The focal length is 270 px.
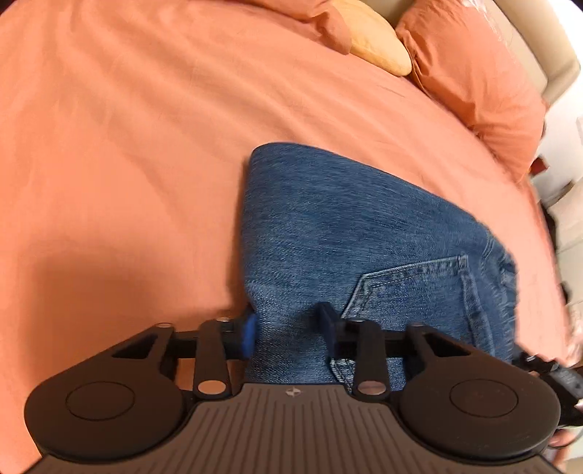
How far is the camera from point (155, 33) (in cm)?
21.0

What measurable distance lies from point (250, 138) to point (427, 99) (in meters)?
0.50

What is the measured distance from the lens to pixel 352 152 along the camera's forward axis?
26.4cm

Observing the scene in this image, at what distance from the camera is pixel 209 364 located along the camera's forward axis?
71 mm

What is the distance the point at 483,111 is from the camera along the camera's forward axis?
546mm

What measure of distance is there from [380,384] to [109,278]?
0.14 m

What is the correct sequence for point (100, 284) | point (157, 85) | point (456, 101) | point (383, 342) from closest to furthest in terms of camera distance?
point (383, 342), point (100, 284), point (157, 85), point (456, 101)

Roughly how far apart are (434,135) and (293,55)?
277 mm

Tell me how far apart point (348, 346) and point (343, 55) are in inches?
18.39

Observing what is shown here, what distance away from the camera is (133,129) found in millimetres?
159

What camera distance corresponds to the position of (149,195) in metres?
0.15

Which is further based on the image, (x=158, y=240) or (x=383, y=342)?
(x=158, y=240)

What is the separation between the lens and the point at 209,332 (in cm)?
9.1

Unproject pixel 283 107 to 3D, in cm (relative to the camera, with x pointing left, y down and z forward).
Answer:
(1.0, -13.7, 24.4)

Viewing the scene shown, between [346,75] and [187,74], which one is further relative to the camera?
[346,75]

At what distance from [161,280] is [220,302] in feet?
0.12

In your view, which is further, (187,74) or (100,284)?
(187,74)

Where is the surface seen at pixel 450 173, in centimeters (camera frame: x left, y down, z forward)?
(-25.4, -11.6, 37.3)

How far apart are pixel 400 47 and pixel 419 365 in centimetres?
64.8

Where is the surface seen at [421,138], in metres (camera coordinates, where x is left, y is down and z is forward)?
(-0.202, -0.167, 0.368)

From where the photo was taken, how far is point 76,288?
0.11 meters

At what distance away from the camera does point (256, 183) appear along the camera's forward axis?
168 millimetres

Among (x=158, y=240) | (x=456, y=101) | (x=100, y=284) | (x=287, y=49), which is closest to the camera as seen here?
(x=100, y=284)
